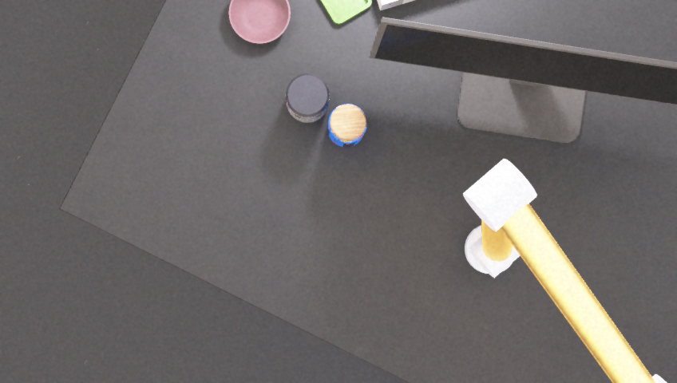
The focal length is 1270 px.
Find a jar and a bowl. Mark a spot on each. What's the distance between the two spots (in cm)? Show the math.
Jar: at (346, 125), depth: about 211.3 cm
Bowl: at (259, 19), depth: about 224.1 cm
Offset across the image: about 24.7 cm
Depth offset = 224.1 - 211.3 = 12.8 cm
Total distance = sqrt(offset across the image^2 + depth offset^2) = sqrt(24.7^2 + 12.8^2) = 27.8 cm
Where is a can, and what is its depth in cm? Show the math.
Position in the image: (307, 97)
Opposite edges: (307, 73), (307, 122)
Size in the image = 122 - 73 = 49 px
Actual size: about 8.5 cm
Distance = focal length * actual size / size in the image = 1270 * 8.5 / 49 = 220.3 cm
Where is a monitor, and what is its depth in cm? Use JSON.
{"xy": [527, 76], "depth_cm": 207.6}
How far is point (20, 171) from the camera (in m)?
2.880
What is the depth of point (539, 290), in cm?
223.8
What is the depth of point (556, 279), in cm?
172.1
